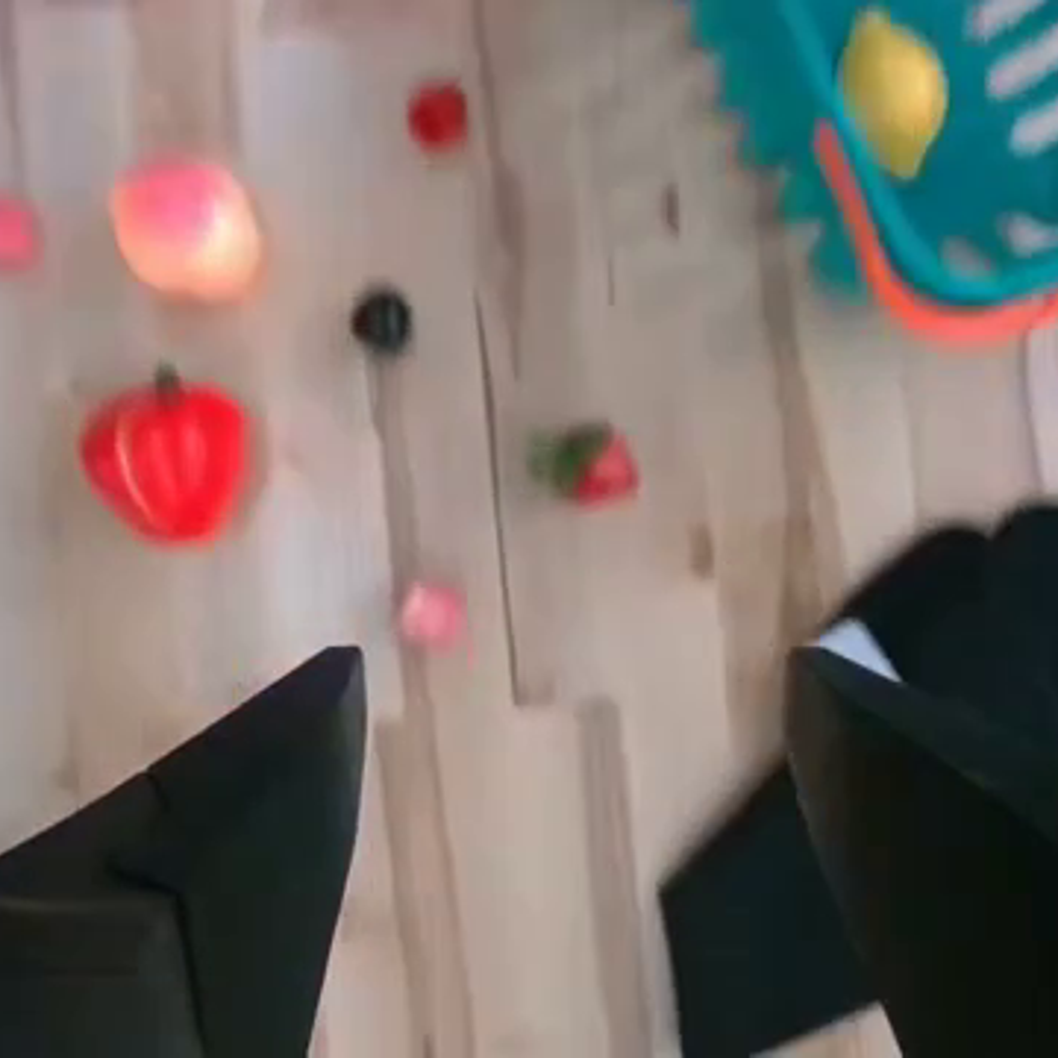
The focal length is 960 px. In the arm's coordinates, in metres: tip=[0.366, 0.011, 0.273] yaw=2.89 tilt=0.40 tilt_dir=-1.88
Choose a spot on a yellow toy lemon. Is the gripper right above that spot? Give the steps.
Yellow toy lemon: at (897, 98)
Spot straight below the gripper: (521, 597)
Offset right in the picture ≈ 0.148 m
Offset up in the picture ≈ 0.198 m
Picture right, in the arm's axes = (cos(yaw), sin(yaw)) = (cos(2.89), sin(2.89)) = (-0.969, 0.249)
Picture up, in the arm's axes = (-sin(yaw), cos(yaw)) = (-0.249, -0.969)
Move = offset right × picture right + offset up × picture up = 0.148 × (-0.969, 0.249) + 0.198 × (-0.249, -0.969) = (-0.193, -0.155) m
New position = tip + move = (0.366, 0.011) + (-0.193, -0.155) = (0.173, -0.144) m
Length of the move = √((-0.193)² + (-0.155)²) = 0.248 m
Lined up (within 0.02 m)? 0.248 ≥ 0.02, so no
